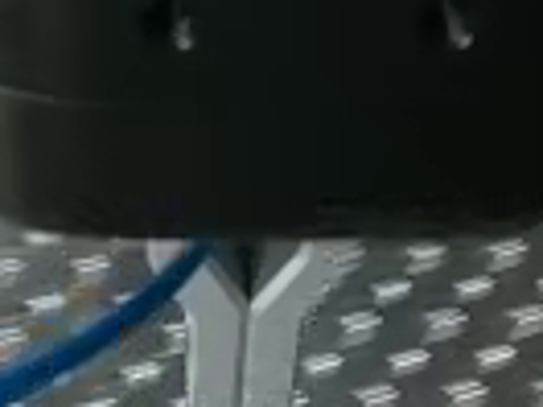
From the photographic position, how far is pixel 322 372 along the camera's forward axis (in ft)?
0.895

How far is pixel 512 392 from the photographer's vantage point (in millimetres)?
276

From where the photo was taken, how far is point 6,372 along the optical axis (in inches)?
10.07

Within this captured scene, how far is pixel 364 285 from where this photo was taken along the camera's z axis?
292mm

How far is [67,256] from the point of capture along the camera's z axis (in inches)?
11.20

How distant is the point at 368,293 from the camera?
0.290 metres
